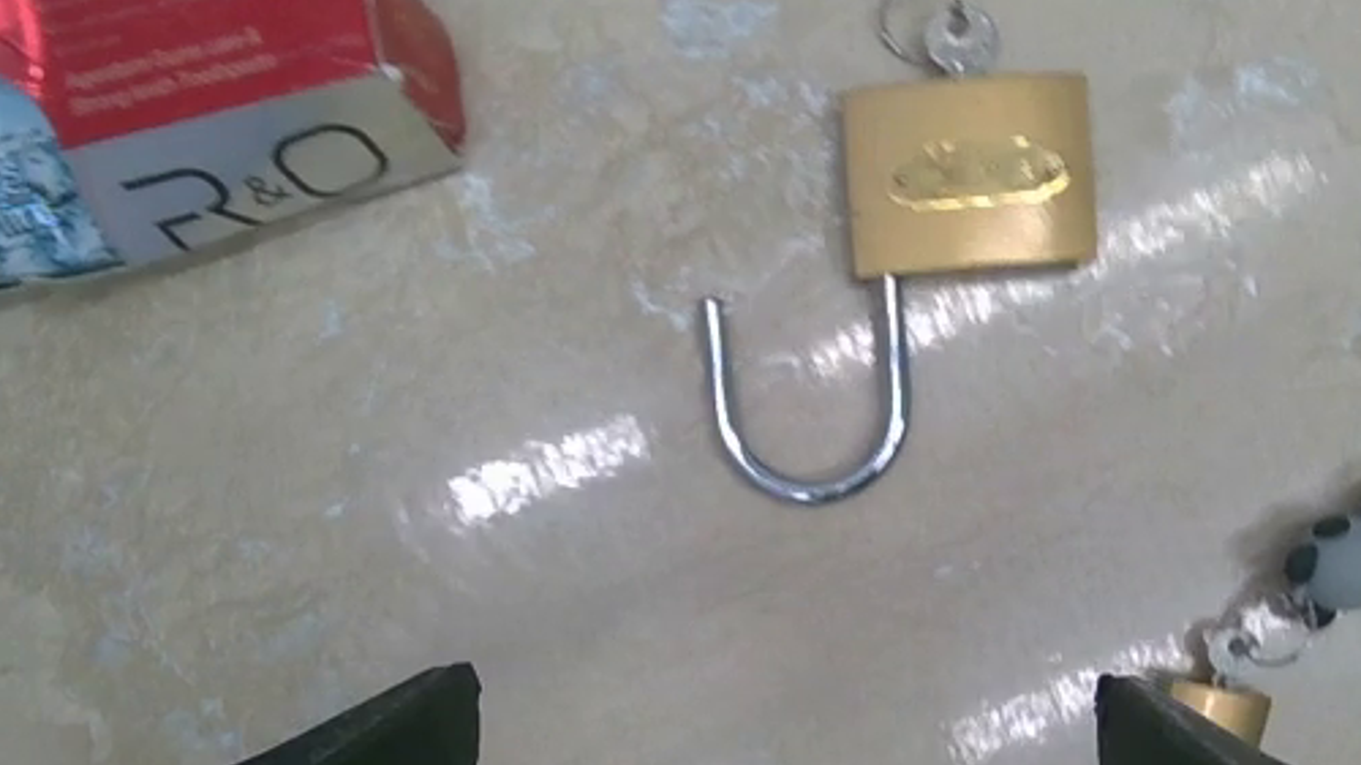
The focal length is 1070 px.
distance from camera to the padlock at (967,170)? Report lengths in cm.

28.1 centimetres

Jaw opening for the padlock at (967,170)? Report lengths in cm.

6.7 centimetres

